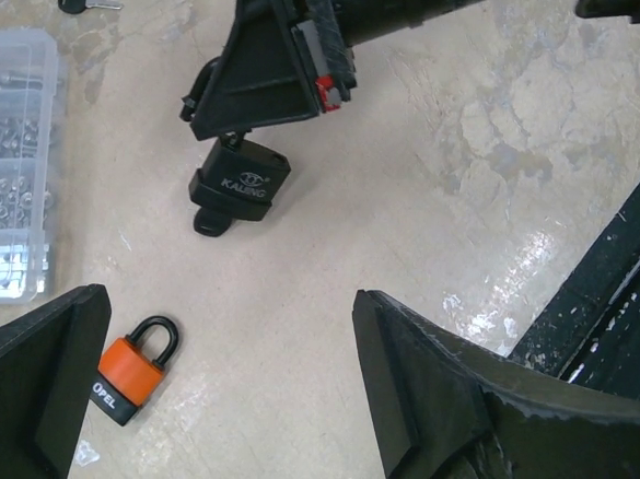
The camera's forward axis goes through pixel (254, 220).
Prompt: Taking the point where the gripper's fingers meet when closed as the origin, give the x, y, z location of the key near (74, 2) in cm along the camera axes, x forward, y left, z up.
Response: 24.4, 14.3, 20.7

Prompt: what's the x/y/z offset of the padlock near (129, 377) from the fingertips in cm? camera axes: x forward, y left, z up
Response: 16.7, 7.6, -8.1

